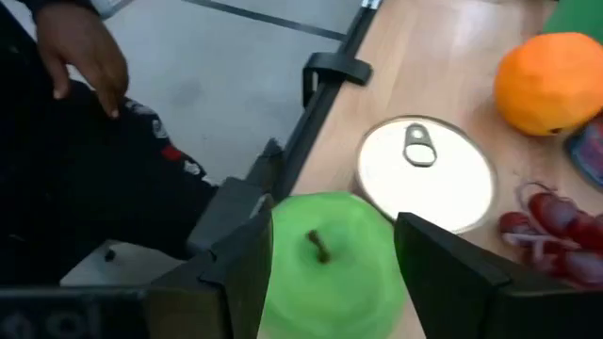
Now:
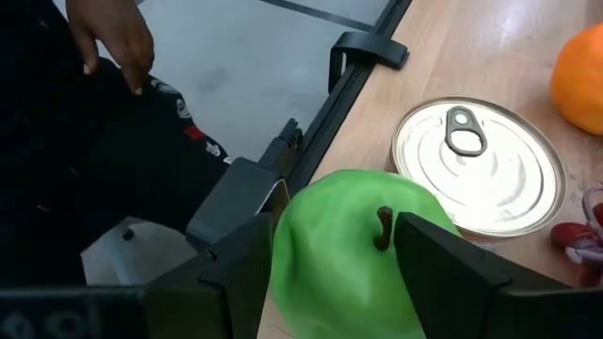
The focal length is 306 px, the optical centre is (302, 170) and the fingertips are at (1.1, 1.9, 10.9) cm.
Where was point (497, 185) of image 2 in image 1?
[447, 188]
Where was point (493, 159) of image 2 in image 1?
[442, 167]
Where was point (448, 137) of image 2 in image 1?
[406, 151]
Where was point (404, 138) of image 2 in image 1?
[369, 153]
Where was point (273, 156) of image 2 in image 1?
[258, 173]
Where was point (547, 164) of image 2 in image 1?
[485, 169]
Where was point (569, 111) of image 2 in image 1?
[510, 115]
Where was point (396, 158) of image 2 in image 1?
[361, 171]
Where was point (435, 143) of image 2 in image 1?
[395, 156]
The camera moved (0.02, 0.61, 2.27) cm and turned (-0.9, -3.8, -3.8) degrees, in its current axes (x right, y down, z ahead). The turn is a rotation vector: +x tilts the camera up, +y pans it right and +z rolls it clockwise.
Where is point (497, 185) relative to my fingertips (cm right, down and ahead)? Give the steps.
Same point in image 1: (447, 188)
Lens distortion: small
With the camera's turn undone = (447, 188) rotated by (0.9, 3.8, 3.8) degrees = (471, 194)
Shift in x = 471 - 497 = -26 px
Pixels from centre = 471 - 302 = 169 px
Depth = (focal length · move right - pixels from centre · move ahead) / shift = (306 · 0.02 - 169 · 2.27) / (-26) = (6.12 - 383.63) / (-26) = -377.51 / (-26) = 14.5 cm
Right of the camera ≈ 9.4 cm
Down from the camera ≈ 0.7 cm
Offset = (right, down, depth) - fingertips = (9.4, 0.7, 14.5) - (1.1, 1.9, 10.9) = (8.3, -1.2, 3.6) cm
Between the fingers? no
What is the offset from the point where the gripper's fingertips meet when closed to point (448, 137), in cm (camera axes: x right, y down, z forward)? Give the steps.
Same point in image 1: (406, 151)
Lens distortion: small
With the camera's turn undone = (406, 151) rotated by (0.9, 3.8, 3.8) degrees = (431, 153)
Shift in x = 431 - 448 = -17 px
Pixels from centre = 431 - 302 = 129 px
Depth = (focal length · move right - pixels from centre · move ahead) / shift = (306 · 0.02 - 129 · 2.27) / (-17) = (6.12 - 292.83) / (-17) = -286.71 / (-17) = 16.9 cm
Right of the camera = (x - centre x) · depth / focal length = (448 - 302) · 16.9 / 306 = 8.1 cm
Down from the camera = (y - centre y) · depth / focal length = (137 - 170) · 16.9 / 306 = -1.8 cm
Offset = (right, down, depth) - fingertips = (8.1, -1.8, 16.9) - (1.1, 1.9, 10.9) = (7.0, -3.7, 6.0) cm
Between the fingers? no
